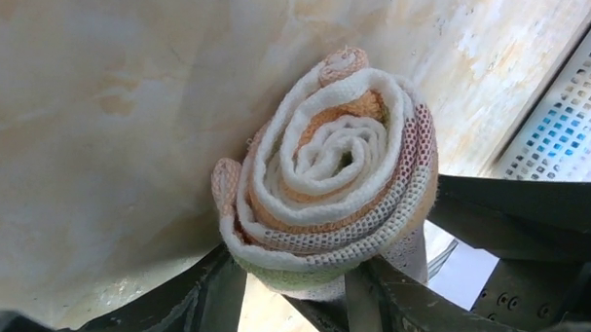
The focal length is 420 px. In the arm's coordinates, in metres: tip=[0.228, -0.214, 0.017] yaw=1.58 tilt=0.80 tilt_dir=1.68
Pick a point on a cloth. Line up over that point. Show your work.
Cloth: pixel (325, 198)
Where the gripper would land: (262, 222)
Error right in the image ~ -0.006 m (as if seen from straight overhead; perspective puts the point's pixel right of the landing spot)
Error up in the image ~ 0.041 m
Image right, in the arm's axes = (cos(yaw), sin(yaw)) = (cos(1.58), sin(1.58)) = (-0.009, 1.000)
Image up, in the arm's axes = (-sin(yaw), cos(yaw)) = (-1.000, -0.009)
Move = error right * image right + error up * image up = -0.006 * (-0.009, 1.000) + 0.041 * (-1.000, -0.009) = (-0.041, -0.006) m
New position = tip + move = (0.228, -0.214) + (-0.041, -0.006) = (0.187, -0.220) m
Distance to move = sqrt((-0.041)**2 + (-0.006)**2) = 0.041 m
Lined up before the move (within 0.02 m)? 0.041 >= 0.02, so no
